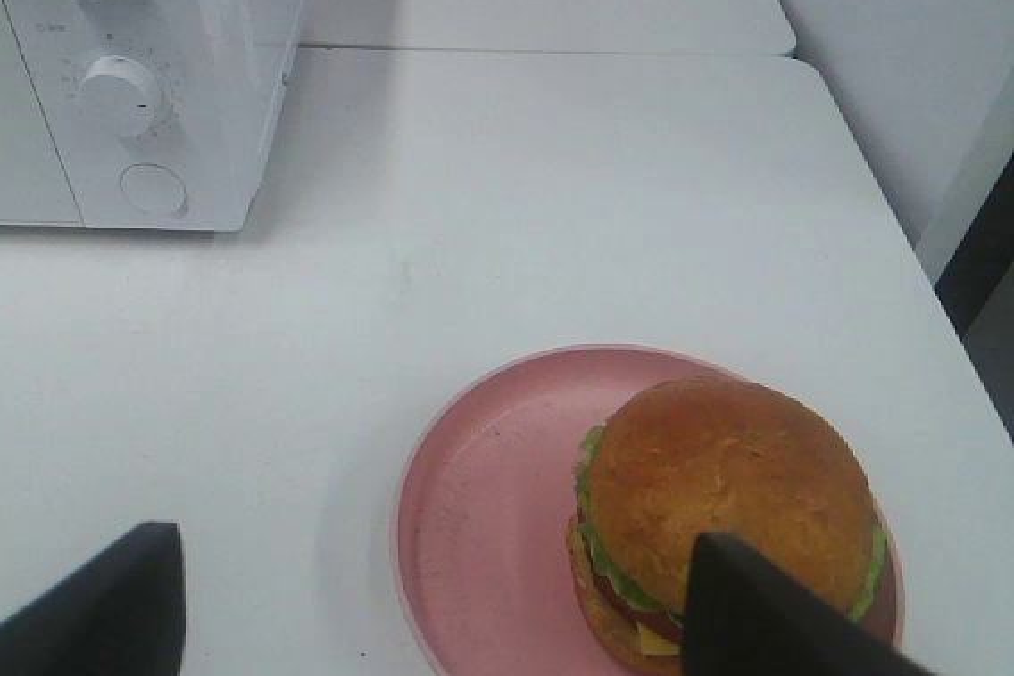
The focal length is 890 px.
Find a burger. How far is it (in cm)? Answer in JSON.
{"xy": [729, 514], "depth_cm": 28.1}
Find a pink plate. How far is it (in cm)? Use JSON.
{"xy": [481, 552], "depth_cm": 38.9}
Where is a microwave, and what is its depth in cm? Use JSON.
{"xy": [88, 88], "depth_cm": 43.7}
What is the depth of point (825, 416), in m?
0.452
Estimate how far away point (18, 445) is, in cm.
43.7
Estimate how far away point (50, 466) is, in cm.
42.9
